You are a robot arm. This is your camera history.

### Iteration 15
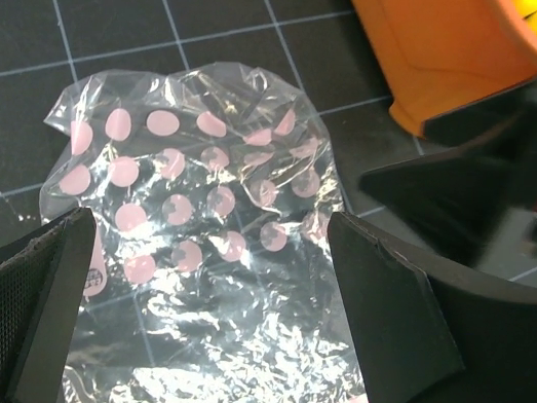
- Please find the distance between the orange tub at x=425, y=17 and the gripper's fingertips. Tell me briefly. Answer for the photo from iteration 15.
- Close to 29.3 centimetres.

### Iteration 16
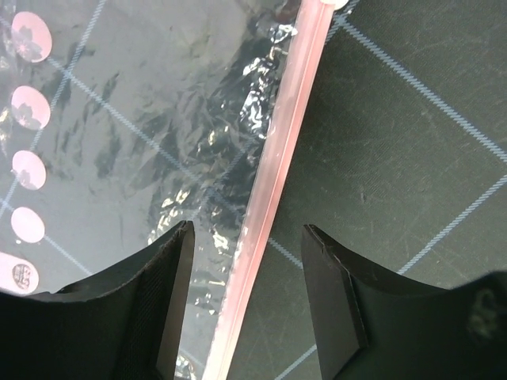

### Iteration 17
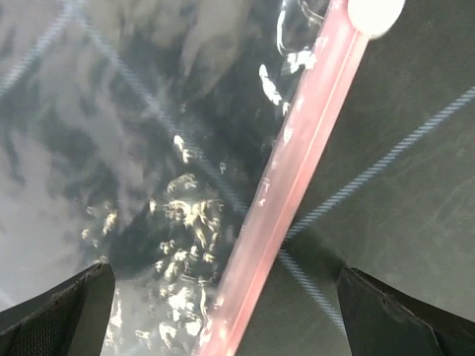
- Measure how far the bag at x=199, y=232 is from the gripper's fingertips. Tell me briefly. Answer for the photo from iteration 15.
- Something like 20.3 centimetres.
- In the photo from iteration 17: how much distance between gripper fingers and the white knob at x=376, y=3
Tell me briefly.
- Looks like 10.4 centimetres.

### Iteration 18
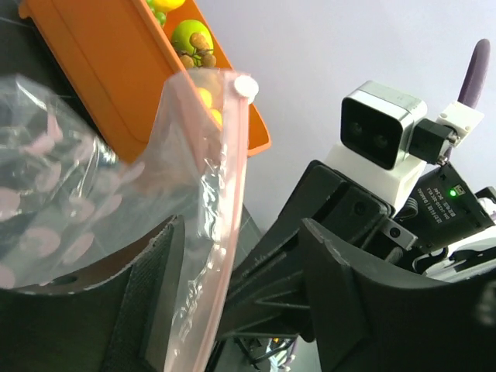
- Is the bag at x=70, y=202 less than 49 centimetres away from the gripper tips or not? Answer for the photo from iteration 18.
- Yes
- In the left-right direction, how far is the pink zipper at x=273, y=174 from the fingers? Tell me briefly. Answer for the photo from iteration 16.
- 1.4 centimetres to the right, more or less.
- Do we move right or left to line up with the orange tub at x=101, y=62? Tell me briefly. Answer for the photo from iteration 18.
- Left, that's it.
